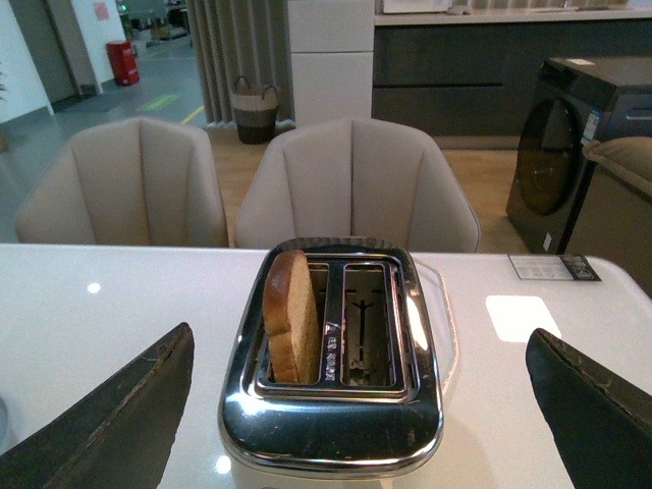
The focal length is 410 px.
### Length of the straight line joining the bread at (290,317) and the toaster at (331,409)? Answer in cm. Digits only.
7.0

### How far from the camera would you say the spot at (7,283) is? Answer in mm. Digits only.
705

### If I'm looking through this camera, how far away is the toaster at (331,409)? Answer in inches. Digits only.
10.4

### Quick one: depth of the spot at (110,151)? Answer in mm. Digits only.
949

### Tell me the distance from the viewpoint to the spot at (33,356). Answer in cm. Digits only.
56.0

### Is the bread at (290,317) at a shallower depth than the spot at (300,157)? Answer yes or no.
Yes.

